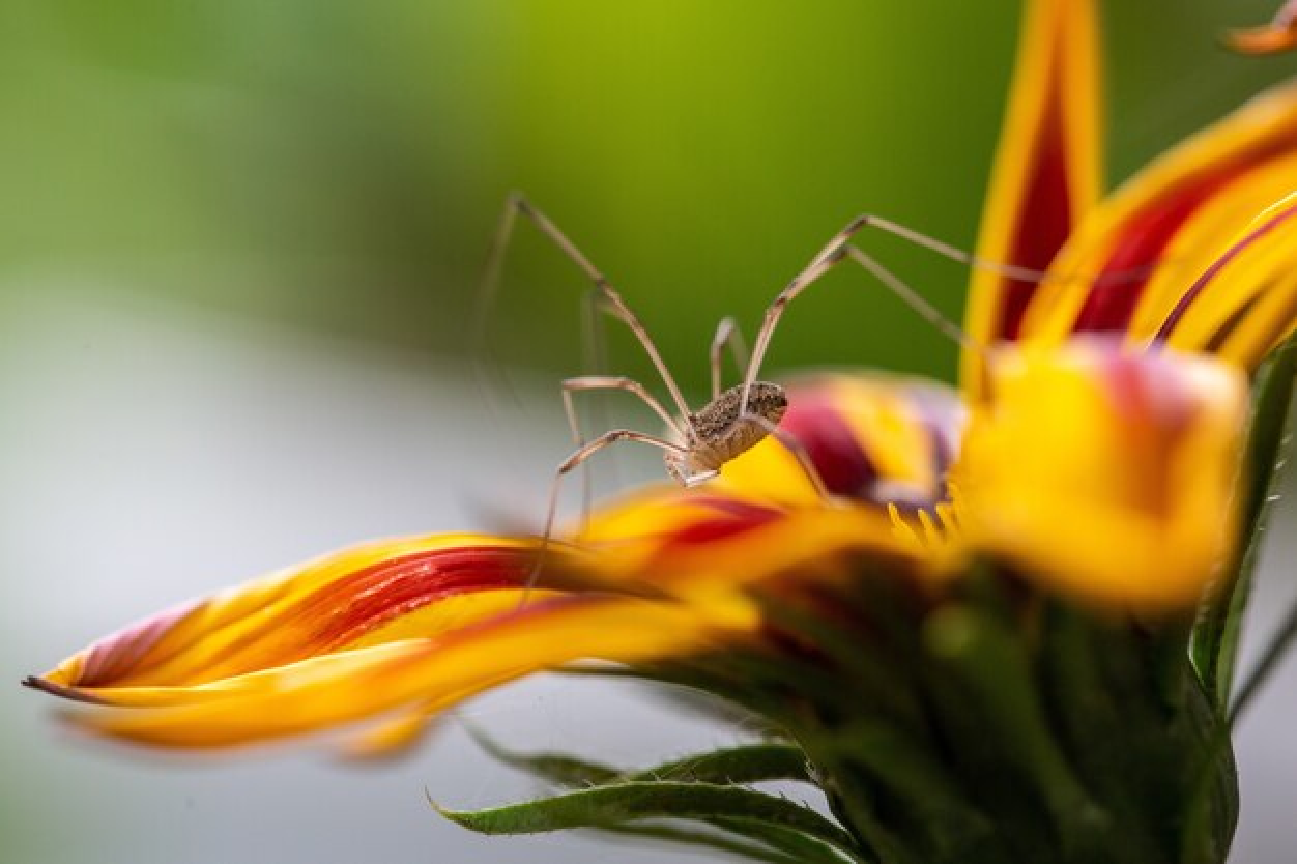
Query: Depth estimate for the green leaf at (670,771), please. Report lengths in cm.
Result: approx. 16.2 cm
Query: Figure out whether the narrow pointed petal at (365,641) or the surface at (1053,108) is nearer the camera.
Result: the narrow pointed petal at (365,641)
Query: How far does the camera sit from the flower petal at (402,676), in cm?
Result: approx. 14.2 cm
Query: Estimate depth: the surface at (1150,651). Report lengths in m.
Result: approx. 0.154 m
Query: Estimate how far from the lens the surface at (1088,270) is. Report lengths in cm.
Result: approx. 18.5 cm
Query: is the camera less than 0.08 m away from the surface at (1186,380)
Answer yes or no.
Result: no
